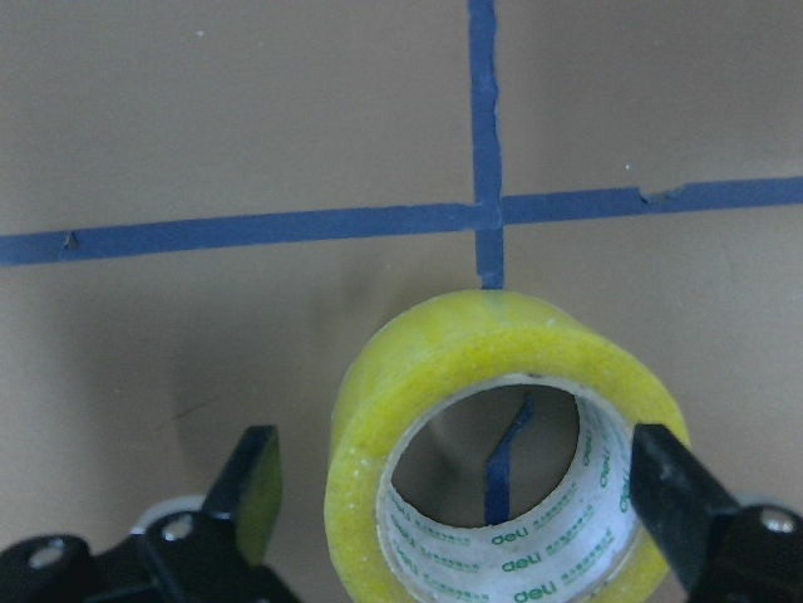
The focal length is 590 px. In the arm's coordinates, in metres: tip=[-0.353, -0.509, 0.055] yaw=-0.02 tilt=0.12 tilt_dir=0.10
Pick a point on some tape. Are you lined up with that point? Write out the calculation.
Tape: pixel (461, 344)
Spot straight below the gripper: (429, 379)
Gap right in the image ≈ 0.003 m
Gap up in the image ≈ 0.025 m
Image right, in the arm's axes = (cos(yaw), sin(yaw)) = (cos(-0.02), sin(-0.02)) = (1.000, -0.020)
Image up, in the arm's axes = (-sin(yaw), cos(yaw)) = (0.020, 1.000)
Move = gap right × image right + gap up × image up = 0.003 × (1.000, -0.020) + 0.025 × (0.020, 1.000) = (0.004, 0.025) m
New position = tip + move = (-0.353, -0.509) + (0.004, 0.025) = (-0.349, -0.484) m
Length of the move = √(0.004² + 0.025²) = 0.025 m
Lined up (within 0.02 m)? 0.025 ≥ 0.02, so no
